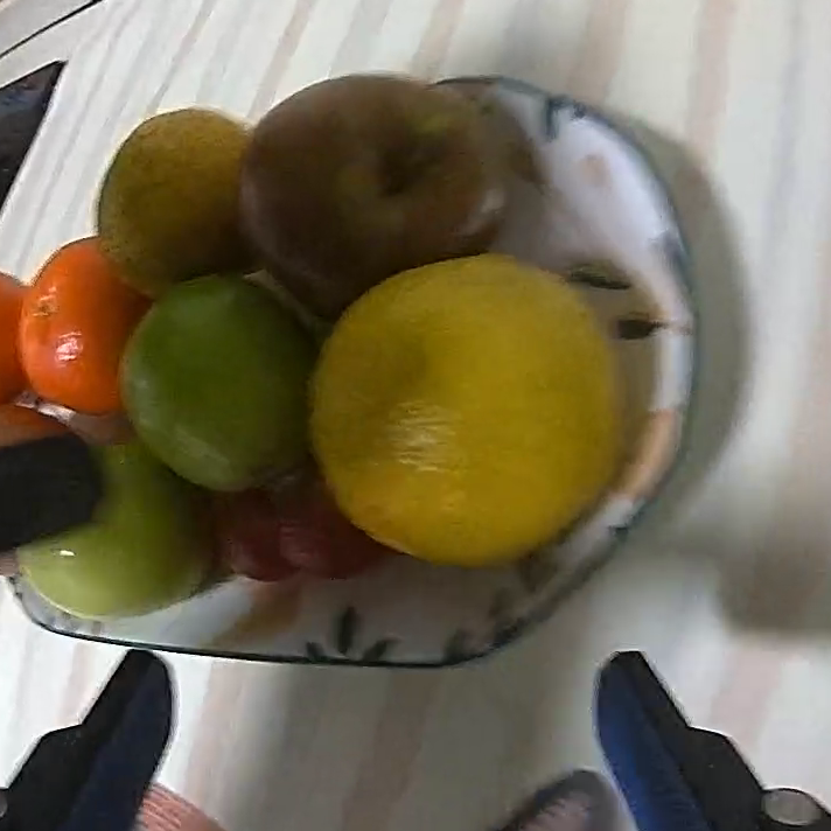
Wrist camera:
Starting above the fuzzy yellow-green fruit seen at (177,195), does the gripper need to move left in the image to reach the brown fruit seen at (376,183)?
no
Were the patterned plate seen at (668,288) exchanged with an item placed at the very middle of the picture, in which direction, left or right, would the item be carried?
right
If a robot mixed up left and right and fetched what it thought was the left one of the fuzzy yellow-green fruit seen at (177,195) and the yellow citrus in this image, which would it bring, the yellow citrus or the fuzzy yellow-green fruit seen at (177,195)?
the yellow citrus
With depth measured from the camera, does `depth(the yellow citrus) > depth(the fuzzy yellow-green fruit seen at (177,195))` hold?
no
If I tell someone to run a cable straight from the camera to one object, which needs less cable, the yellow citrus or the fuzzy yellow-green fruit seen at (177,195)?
the yellow citrus
